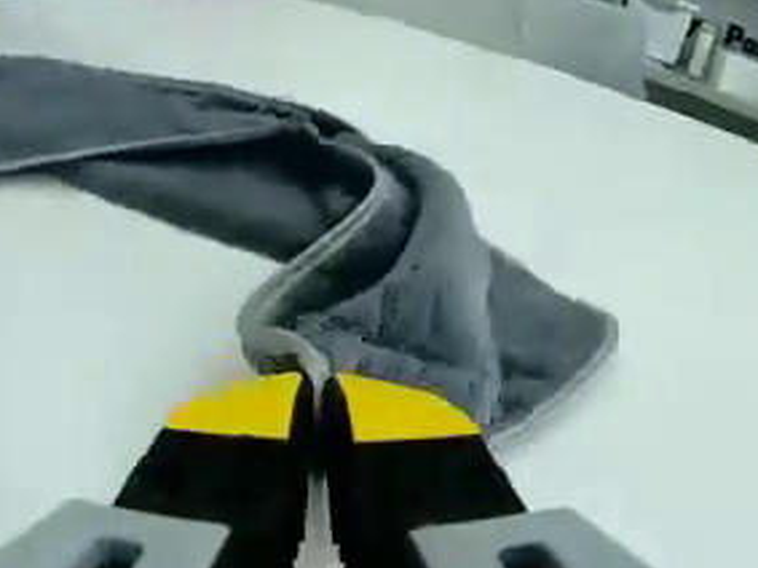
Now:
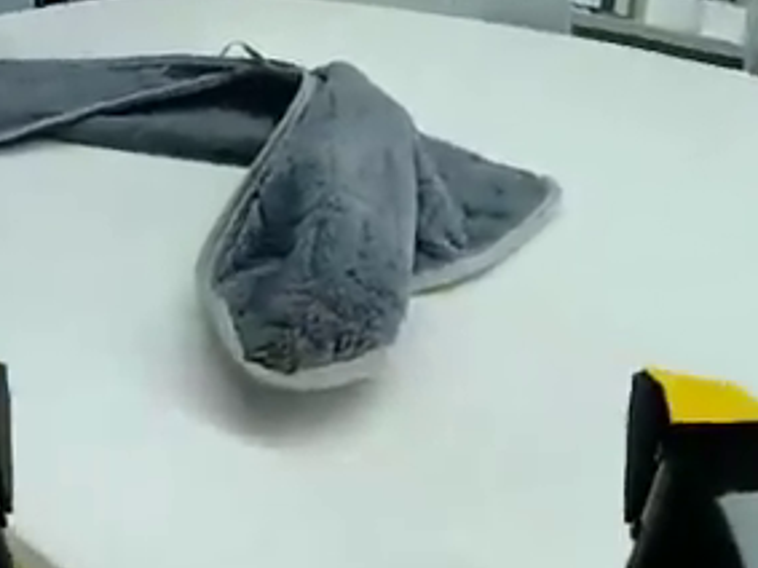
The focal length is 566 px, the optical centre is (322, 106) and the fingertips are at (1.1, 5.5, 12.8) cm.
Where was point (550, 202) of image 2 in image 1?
[605, 350]
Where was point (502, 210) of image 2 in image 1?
[548, 360]
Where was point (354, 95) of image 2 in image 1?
[433, 204]
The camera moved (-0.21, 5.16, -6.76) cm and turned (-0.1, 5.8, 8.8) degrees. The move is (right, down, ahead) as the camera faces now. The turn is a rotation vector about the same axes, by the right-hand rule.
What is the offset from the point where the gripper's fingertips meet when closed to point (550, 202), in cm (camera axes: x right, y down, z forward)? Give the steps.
Match in image 1: (605, 350)
Lens distortion: too large to triangulate
Depth ~ 34.3 cm
Right of the camera ~ 14.8 cm
Down from the camera ~ 6.2 cm
From the fingertips = (right, down, depth) - fingertips = (14.8, 6.2, 34.3) - (1.1, 5.5, 12.8) = (13.7, 0.7, 21.5) cm
Between the fingers? no
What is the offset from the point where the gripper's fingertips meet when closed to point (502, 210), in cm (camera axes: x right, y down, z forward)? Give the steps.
Match in image 1: (548, 360)
Lens distortion: too large to triangulate
Depth ~ 33.1 cm
Right of the camera ~ 11.0 cm
Down from the camera ~ 6.3 cm
From the fingertips = (right, down, depth) - fingertips = (11.0, 6.3, 33.1) - (1.1, 5.5, 12.8) = (9.9, 0.8, 20.3) cm
Between the fingers? no
